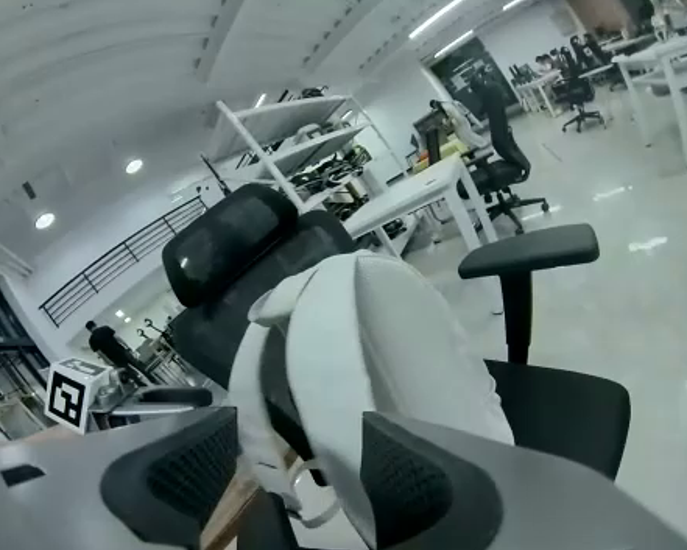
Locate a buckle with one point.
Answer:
[304,486]

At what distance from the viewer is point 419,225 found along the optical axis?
3.244m

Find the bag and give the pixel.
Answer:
[407, 326]

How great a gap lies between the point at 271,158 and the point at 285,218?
1252mm

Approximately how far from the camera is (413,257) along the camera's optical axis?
2524mm

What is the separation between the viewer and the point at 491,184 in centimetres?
160.5

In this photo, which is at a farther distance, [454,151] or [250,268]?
[454,151]

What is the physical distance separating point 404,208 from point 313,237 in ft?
2.188

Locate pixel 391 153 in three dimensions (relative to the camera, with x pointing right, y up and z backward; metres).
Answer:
(0.662, 1.580, -2.963)

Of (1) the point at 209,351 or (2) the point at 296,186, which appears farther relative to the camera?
(2) the point at 296,186

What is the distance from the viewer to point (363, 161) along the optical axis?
8.749ft

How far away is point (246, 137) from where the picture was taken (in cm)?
143.5

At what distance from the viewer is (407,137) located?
561.0cm

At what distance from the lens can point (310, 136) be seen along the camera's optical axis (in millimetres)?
2183

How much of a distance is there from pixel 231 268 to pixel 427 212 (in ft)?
10.338

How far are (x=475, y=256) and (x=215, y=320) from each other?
58.7cm

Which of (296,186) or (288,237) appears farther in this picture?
(296,186)

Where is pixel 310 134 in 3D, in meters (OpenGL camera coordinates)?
(-0.285, 1.411, -2.185)

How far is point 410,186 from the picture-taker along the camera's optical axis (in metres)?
1.312
